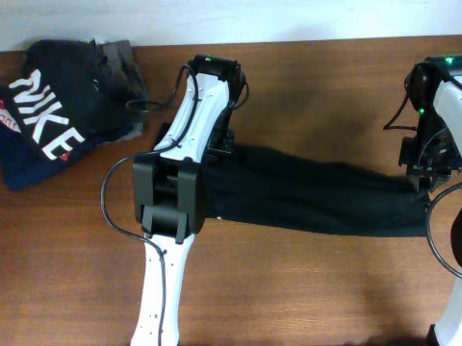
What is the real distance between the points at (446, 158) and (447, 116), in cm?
14.3
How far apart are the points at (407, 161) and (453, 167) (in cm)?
7.5
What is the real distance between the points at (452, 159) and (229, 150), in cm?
41.0
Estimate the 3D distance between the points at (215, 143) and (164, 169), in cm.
22.4
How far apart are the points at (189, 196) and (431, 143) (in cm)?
39.3
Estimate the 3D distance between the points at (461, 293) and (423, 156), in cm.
23.5
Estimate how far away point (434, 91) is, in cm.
62.9
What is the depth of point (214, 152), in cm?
87.4
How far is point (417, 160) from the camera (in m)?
0.75
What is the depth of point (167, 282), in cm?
65.5
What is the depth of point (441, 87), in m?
0.61
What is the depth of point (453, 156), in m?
0.75
